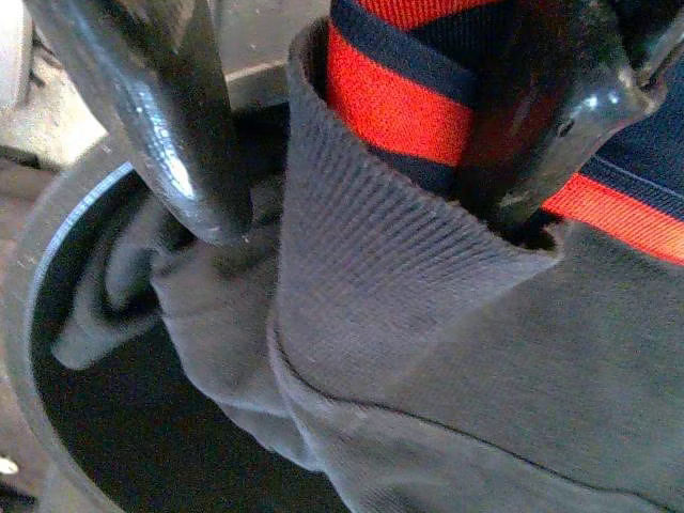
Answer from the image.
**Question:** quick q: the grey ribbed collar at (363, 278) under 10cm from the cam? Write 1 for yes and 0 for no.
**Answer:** 1

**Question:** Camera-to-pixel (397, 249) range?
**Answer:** 7.4cm.

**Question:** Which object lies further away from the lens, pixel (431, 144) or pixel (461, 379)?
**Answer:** Pixel (461, 379).

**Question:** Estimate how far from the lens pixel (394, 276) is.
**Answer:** 7.9cm.

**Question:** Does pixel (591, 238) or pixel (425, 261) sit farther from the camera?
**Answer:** Pixel (591, 238).

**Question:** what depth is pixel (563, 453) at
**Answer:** 11.4cm.

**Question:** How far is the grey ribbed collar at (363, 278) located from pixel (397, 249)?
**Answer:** 1.0cm.

